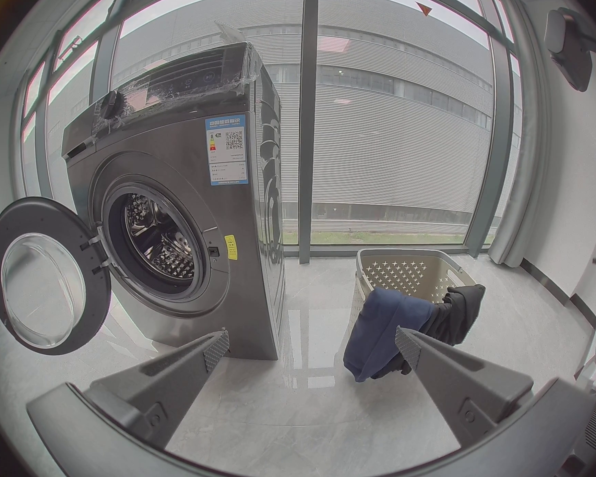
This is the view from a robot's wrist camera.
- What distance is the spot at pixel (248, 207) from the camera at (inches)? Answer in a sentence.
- Its depth is about 12.0 inches.
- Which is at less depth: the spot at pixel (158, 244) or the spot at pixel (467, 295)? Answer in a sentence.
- It's the spot at pixel (467, 295).
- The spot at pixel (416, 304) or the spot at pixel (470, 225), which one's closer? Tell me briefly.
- The spot at pixel (416, 304), I think.
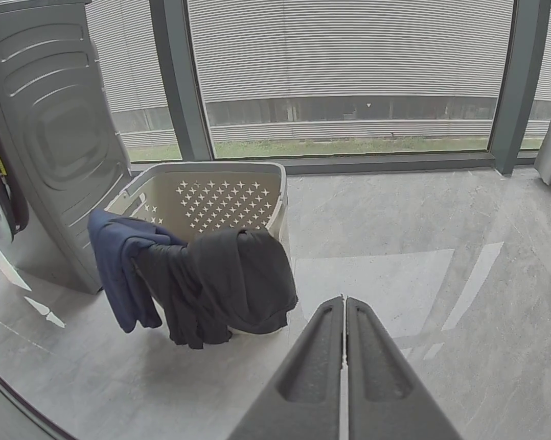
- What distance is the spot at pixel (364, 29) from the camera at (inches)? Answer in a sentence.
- Its depth is about 32.5 inches.
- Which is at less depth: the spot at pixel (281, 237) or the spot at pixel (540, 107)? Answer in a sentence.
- It's the spot at pixel (281, 237).
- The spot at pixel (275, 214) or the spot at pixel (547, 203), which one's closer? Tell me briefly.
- The spot at pixel (275, 214), I think.
